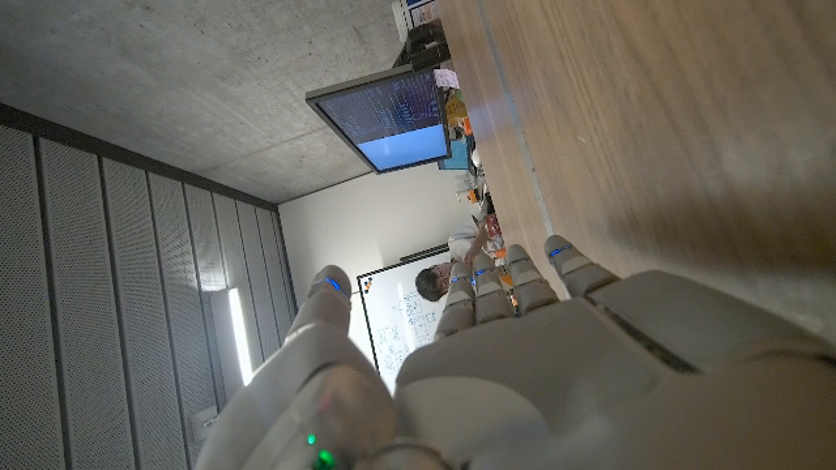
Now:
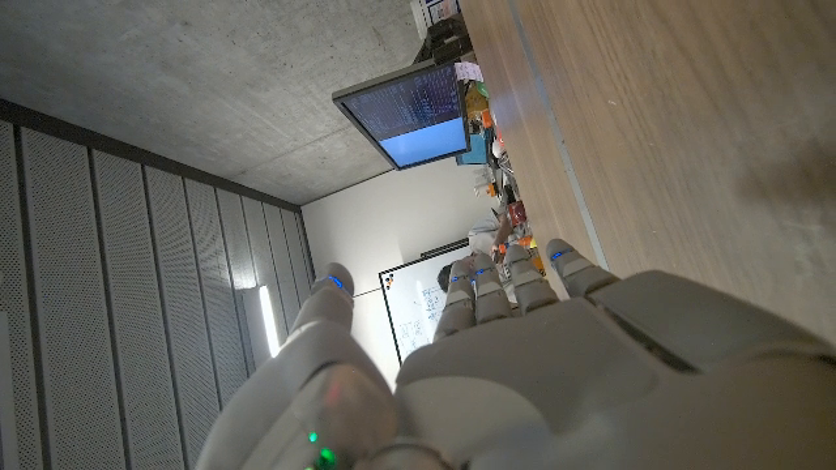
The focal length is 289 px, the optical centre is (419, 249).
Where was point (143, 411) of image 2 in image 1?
[89, 426]
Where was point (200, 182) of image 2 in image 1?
[166, 176]
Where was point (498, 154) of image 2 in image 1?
[477, 164]
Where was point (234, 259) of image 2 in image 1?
[202, 258]
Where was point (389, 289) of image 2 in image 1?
[368, 293]
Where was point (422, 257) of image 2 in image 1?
[402, 262]
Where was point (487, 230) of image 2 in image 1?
[467, 237]
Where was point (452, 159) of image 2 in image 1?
[433, 165]
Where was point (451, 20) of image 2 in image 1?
[431, 25]
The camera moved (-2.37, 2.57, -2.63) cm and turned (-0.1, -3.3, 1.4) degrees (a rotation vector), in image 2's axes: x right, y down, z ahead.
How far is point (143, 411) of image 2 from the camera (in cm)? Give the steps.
In image 1: (89, 426)
Lens distortion: small, but non-square pixels can throw off triangulation
Depth by eye ≈ 116.6 cm
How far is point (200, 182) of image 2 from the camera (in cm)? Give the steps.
In image 1: (166, 176)
Lens distortion: small
Without the rotation = (166, 176) rotated by (0.1, 3.3, -1.4) degrees = (192, 185)
Shift in x = 192 - 200 = -8 px, too small to triangulate
Depth by eye ≈ 172.8 cm
